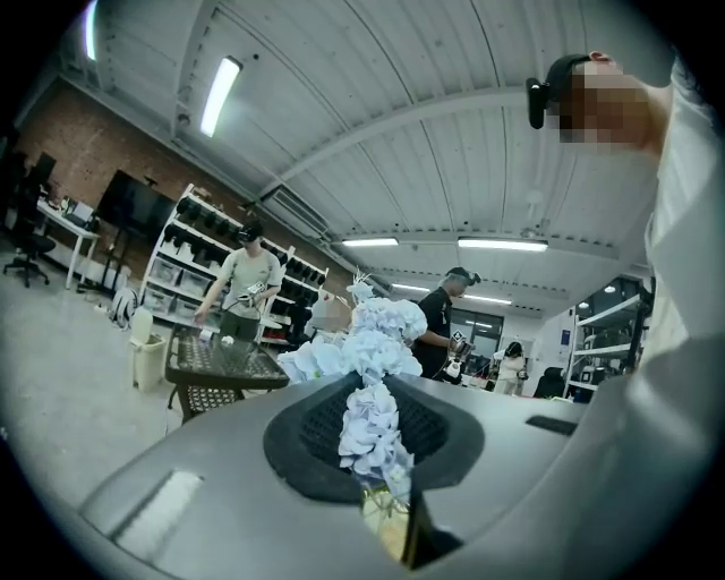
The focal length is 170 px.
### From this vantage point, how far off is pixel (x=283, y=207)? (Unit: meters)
around 2.883 meters

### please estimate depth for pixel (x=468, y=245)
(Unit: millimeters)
around 2161 millimeters

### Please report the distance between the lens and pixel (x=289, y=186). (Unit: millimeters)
around 2523 millimeters

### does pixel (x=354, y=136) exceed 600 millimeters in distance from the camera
yes

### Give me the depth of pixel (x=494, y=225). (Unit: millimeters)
around 2052 millimeters

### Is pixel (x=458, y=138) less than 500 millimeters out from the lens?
no

